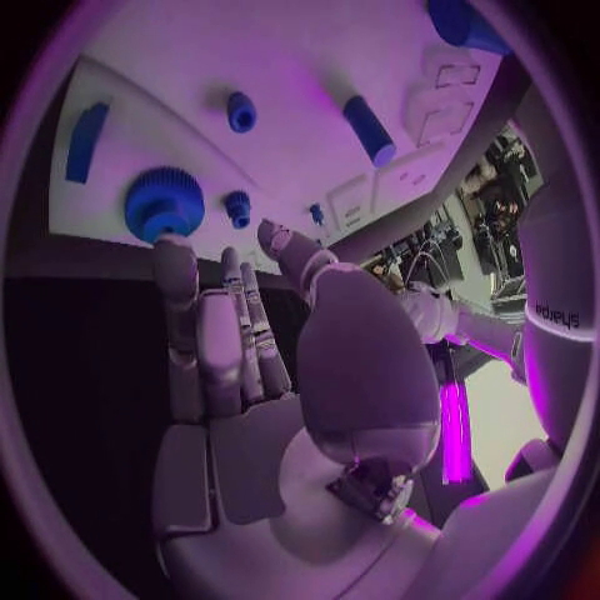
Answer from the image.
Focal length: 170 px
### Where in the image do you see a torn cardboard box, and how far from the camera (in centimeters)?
Not in frame

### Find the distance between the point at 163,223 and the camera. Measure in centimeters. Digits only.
9.6

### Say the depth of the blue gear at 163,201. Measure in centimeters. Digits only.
8.9

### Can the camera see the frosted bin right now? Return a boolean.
False

